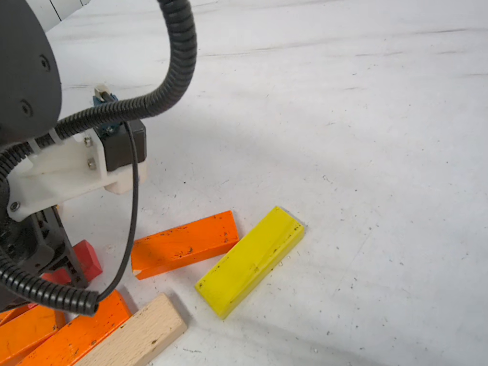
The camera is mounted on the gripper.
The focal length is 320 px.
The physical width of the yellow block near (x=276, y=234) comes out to 3.1 cm.
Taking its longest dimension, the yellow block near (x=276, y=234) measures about 8.8 cm.
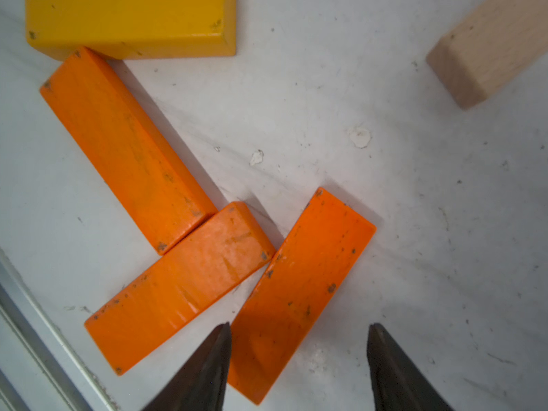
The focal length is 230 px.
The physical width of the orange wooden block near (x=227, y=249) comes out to 2.7 cm.
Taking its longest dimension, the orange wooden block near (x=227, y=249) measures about 8.6 cm.
